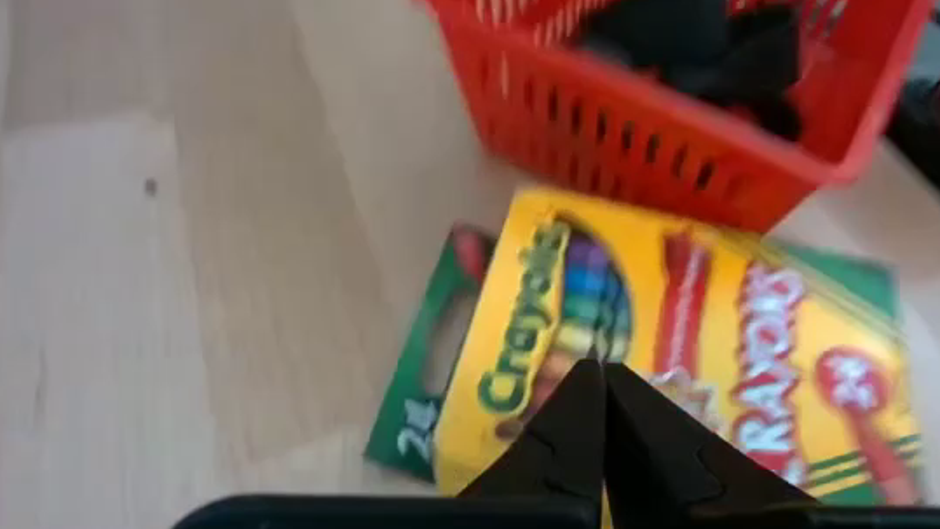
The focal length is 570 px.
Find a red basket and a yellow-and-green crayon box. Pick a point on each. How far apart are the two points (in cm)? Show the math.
Red basket: at (578, 117), depth ≈ 15.9 cm
Yellow-and-green crayon box: at (749, 318), depth ≈ 13.8 cm
Offset across the image ≈ 6.9 cm
Depth offset = 15.9 − 13.8 = 2.1 cm
Total distance = √(offset across the image² + depth offset²) = √(6.9² + 2.1²) = 7.2 cm
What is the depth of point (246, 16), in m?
0.238
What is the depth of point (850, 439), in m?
0.123
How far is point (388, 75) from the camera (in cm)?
22.2
